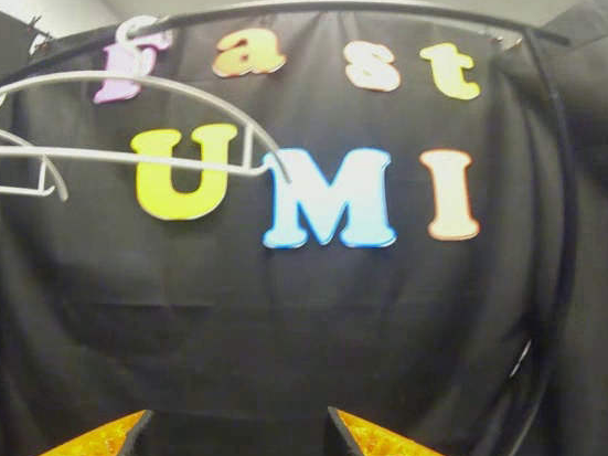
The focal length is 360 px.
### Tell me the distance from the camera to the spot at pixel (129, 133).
0.978 metres

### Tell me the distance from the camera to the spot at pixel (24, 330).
0.788 metres

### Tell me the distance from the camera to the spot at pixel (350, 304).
0.913 metres

